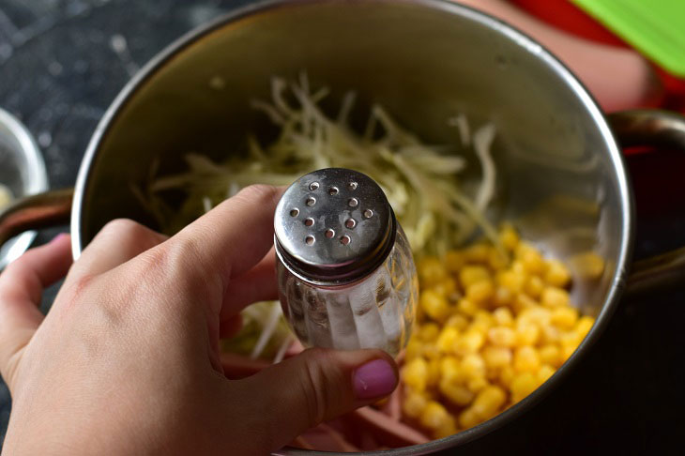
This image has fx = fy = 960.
Question: Quick one: is the salt shaker metal cap at column 333, row 227 under 0.64 inches wide?
Answer: nope

Question: Where along the depth axis is the glass salt shaker at column 343, row 264, counting from the camera? Roughly is fine.
Answer: It's 11 inches away.

Question: Is the breadth of the glass salt shaker at column 343, row 264 smaller than 3 inches?
Answer: yep

